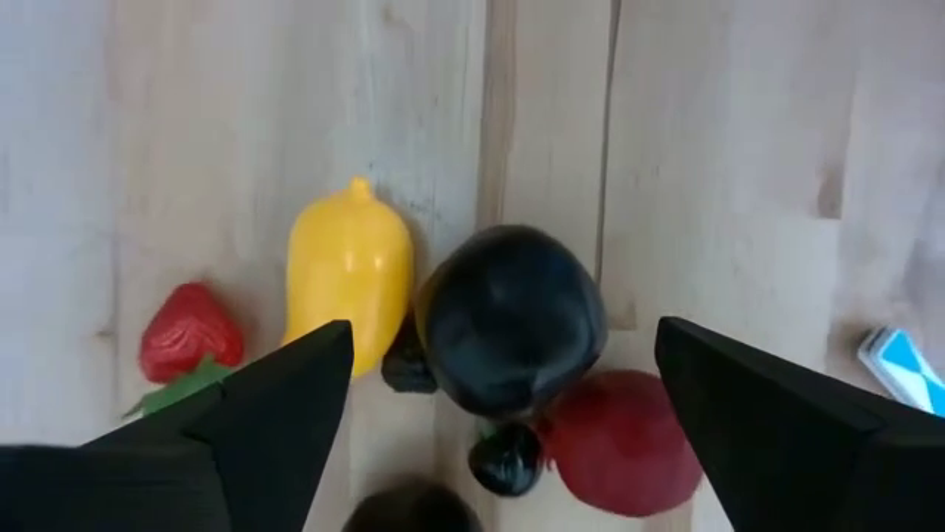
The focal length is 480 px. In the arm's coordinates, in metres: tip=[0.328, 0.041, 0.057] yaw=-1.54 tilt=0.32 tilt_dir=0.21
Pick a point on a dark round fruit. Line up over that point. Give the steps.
Dark round fruit: pixel (508, 339)
Where the gripper would land: (513, 332)
Error right in the picture ≈ -0.001 m
Error up in the picture ≈ -0.002 m
Picture right, in the arm's axes = (cos(yaw), sin(yaw)) = (cos(-1.54), sin(-1.54)) = (0.031, -1.000)
Picture up, in the arm's axes = (-sin(yaw), cos(yaw)) = (1.000, 0.031)
Move = error right · picture right + error up · picture up = -0.001 · (0.031, -1.000) + (-0.002) · (1.000, 0.031) = (-0.002, 0.001) m
New position = tip + move = (0.328, 0.041) + (-0.002, 0.001) = (0.326, 0.042) m
Distance to move = √((-0.002)² + 0.001²) = 0.002 m
Lined up already (within 0.02 m)? 0.002 < 0.02, so yes
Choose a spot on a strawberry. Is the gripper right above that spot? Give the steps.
Strawberry: pixel (186, 328)
Where the gripper would land: (513, 332)
Error right in the picture ≈ -0.107 m
Error up in the picture ≈ -0.006 m
Picture right, in the arm's axes = (cos(yaw), sin(yaw)) = (cos(-1.54), sin(-1.54)) = (0.031, -1.000)
Picture up, in the arm's axes = (-sin(yaw), cos(yaw)) = (1.000, 0.031)
Move = error right · picture right + error up · picture up = -0.107 · (0.031, -1.000) + (-0.006) · (1.000, 0.031) = (-0.009, 0.107) m
New position = tip + move = (0.328, 0.041) + (-0.009, 0.107) = (0.319, 0.148) m
Distance to move = √((-0.009)² + 0.107²) = 0.107 m
Lined up (within 0.02 m)? 0.107 ≥ 0.02, so no
